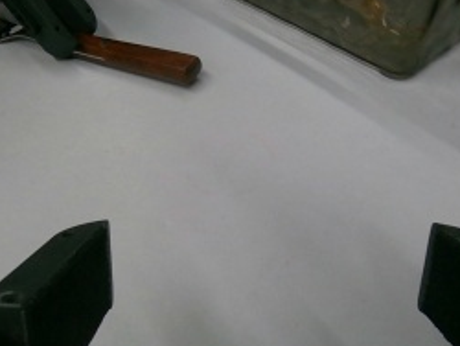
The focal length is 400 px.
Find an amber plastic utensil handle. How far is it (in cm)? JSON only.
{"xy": [173, 67], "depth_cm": 21.1}
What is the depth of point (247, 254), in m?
0.15
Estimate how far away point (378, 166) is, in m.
0.17
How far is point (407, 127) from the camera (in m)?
0.18
